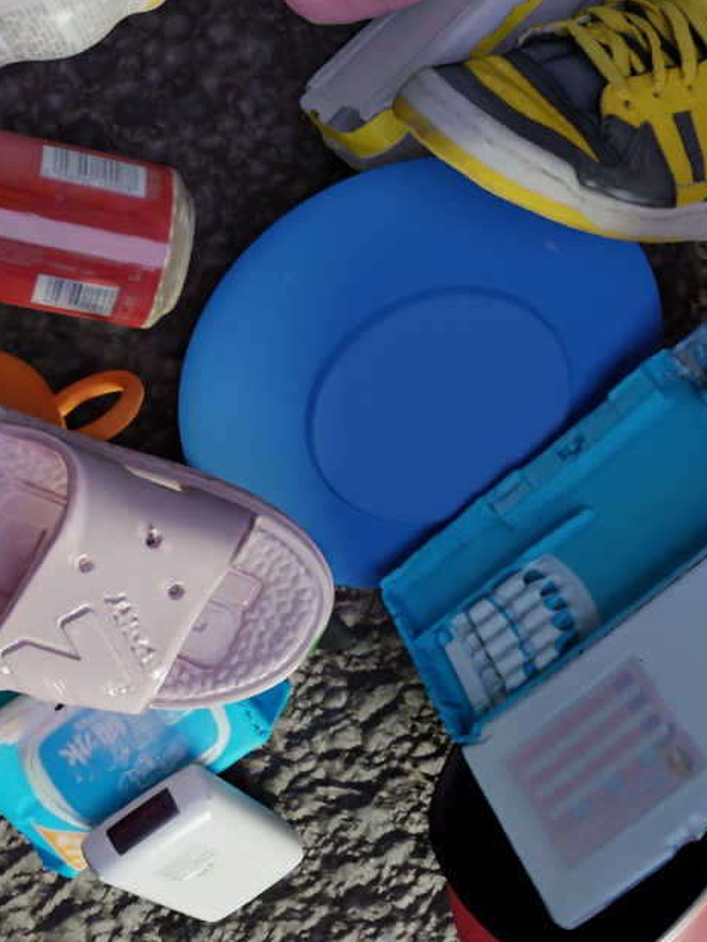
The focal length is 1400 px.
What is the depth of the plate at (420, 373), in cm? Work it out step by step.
Opposite edges: (304, 529), (634, 245)
Real size across the view ≈ 19.2 cm
Apparent size = sqrt((634 - 304)^2 + (529 - 245)^2) = 435 px
Distance = focal length * real size / apparent size = 1400 * 19.2 / 435 = 61.8 cm
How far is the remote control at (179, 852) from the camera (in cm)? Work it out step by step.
Opposite edges: (82, 844), (303, 855)
Real size across the view ≈ 10.0 cm
Apparent size = sqrt((303 - 82)^2 + (855 - 844)^2) = 221 px
Distance = focal length * real size / apparent size = 1400 * 10.0 / 221 = 63.3 cm
